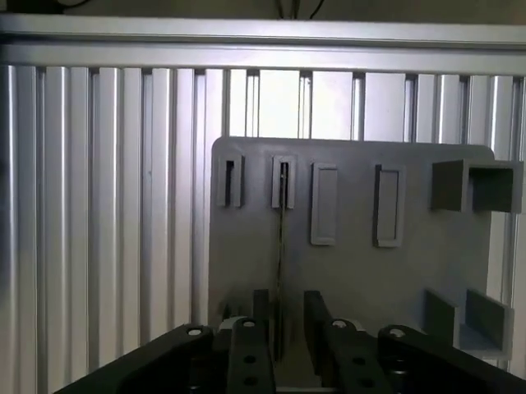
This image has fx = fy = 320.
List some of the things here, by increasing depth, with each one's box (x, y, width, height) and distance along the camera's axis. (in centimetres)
1. gray plastic fixture board: [209, 138, 314, 221], 23.0 cm
2. thin metal strip: [487, 76, 26, 224], 24.1 cm
3. thin metal strip: [364, 73, 41, 69], 24.2 cm
4. thin metal strip: [416, 75, 20, 68], 24.2 cm
5. thin metal strip: [311, 71, 42, 69], 24.2 cm
6. thin metal strip: [16, 66, 23, 328], 24.2 cm
7. thin metal strip: [433, 75, 28, 69], 24.2 cm
8. thin metal strip: [468, 76, 23, 69], 24.3 cm
9. thin metal strip: [259, 70, 41, 68], 24.3 cm
10. thin metal strip: [191, 70, 33, 254], 24.3 cm
11. thin metal strip: [228, 69, 20, 67], 24.3 cm
12. thin metal strip: [150, 69, 25, 271], 24.3 cm
13. thin metal strip: [94, 68, 28, 298], 24.4 cm
14. thin metal strip: [122, 68, 21, 285], 24.4 cm
15. thin metal strip: [172, 69, 23, 259], 24.4 cm
16. thin metal strip: [68, 68, 23, 312], 24.4 cm
17. thin metal strip: [351, 73, 15, 67], 24.5 cm
18. thin metal strip: [44, 67, 27, 325], 24.5 cm

